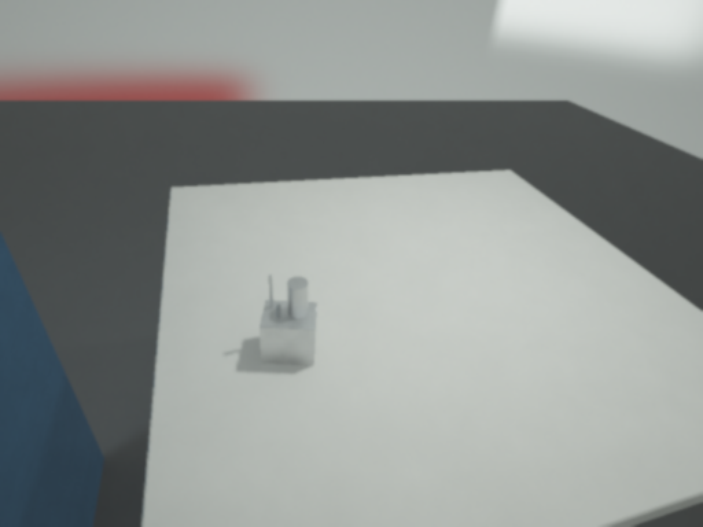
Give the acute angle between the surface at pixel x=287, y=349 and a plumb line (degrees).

~0 deg

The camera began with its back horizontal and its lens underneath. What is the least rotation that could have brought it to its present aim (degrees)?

~54 deg

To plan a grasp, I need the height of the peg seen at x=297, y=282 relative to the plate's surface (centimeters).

~4.6 cm

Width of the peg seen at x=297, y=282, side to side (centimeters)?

~2.6 cm

